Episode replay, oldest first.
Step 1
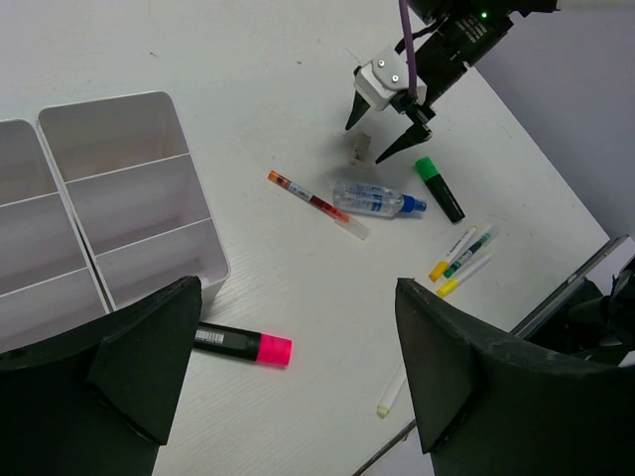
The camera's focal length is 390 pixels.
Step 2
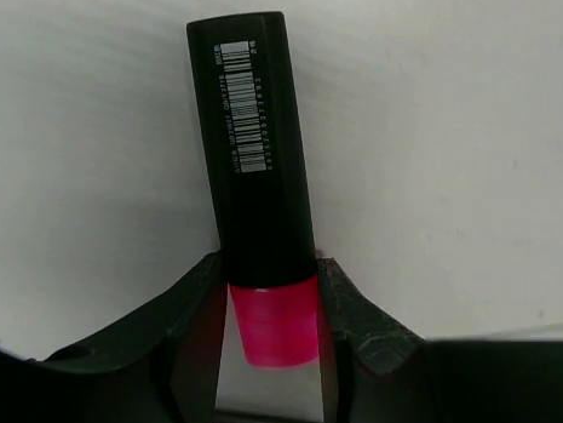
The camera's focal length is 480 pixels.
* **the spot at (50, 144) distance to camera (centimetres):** 13
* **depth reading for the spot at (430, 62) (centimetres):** 13
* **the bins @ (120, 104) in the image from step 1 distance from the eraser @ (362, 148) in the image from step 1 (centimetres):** 33
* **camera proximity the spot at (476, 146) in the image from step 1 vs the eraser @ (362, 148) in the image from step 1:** eraser @ (362, 148) in the image from step 1
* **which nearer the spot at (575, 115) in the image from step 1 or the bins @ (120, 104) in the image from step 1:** bins @ (120, 104) in the image from step 1
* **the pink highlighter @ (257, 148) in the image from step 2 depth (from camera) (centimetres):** 12
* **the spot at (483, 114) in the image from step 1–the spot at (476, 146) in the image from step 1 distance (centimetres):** 9
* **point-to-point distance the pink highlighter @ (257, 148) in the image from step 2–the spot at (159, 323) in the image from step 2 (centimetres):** 5
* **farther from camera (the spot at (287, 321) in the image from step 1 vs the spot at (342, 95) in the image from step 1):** spot at (342, 95) in the image from step 1
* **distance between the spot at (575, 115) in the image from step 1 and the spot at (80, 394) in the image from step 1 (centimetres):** 86
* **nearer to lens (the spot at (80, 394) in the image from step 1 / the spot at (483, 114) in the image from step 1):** spot at (80, 394) in the image from step 1
